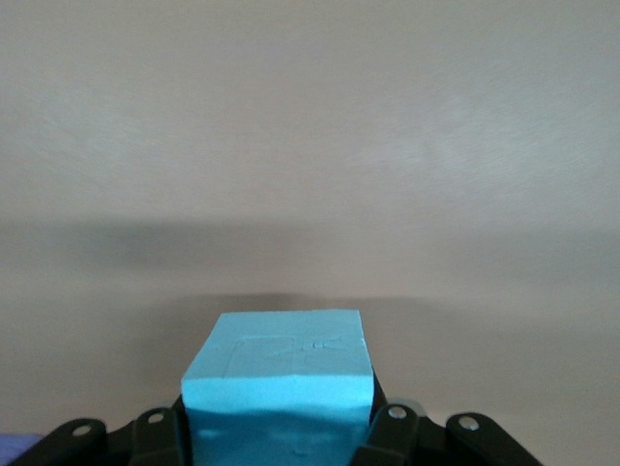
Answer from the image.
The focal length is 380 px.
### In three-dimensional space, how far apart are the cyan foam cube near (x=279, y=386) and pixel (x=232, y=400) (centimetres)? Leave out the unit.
1.6

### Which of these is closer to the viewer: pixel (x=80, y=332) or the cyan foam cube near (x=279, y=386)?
cyan foam cube near (x=279, y=386)

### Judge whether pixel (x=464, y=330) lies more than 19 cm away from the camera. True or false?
True

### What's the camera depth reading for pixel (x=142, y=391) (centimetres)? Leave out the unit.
24.3

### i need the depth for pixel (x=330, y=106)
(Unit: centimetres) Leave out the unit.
22.4

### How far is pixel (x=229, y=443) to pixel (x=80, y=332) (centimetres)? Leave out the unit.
16.7

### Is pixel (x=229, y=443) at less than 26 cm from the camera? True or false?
True

